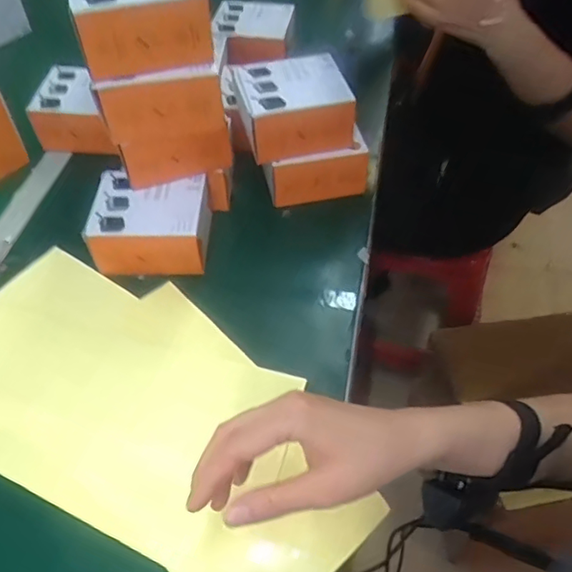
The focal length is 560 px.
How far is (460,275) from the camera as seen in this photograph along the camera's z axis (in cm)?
109.1

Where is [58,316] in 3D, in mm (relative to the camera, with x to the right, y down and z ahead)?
(-237, 32, 588)

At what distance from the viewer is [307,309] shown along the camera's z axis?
1.943 feet

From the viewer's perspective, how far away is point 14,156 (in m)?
0.692

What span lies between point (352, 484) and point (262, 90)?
41.2 cm

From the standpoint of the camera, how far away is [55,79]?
0.712 meters

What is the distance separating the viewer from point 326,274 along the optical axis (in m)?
0.612

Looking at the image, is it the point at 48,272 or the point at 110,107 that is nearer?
the point at 110,107

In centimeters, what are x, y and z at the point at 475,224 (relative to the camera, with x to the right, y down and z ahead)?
(39.1, -12.6, 115.7)

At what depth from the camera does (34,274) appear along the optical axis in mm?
606

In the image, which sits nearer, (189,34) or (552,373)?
(189,34)

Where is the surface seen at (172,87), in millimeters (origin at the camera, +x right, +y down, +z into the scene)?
(-101, -176, 500)

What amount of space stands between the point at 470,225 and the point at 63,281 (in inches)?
33.04

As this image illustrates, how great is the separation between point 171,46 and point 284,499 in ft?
1.250

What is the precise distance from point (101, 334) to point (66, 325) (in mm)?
39

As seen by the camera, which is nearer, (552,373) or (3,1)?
(3,1)

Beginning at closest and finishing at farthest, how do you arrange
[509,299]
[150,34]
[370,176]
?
[150,34], [370,176], [509,299]

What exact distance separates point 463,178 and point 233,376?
2.171 feet

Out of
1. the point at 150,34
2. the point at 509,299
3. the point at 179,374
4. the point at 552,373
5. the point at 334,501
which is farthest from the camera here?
the point at 509,299

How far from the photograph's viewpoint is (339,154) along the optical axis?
629 mm

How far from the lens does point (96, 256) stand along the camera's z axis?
59.3 cm

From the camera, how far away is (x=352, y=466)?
34.9 cm

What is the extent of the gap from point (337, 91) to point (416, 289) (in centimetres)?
86.4
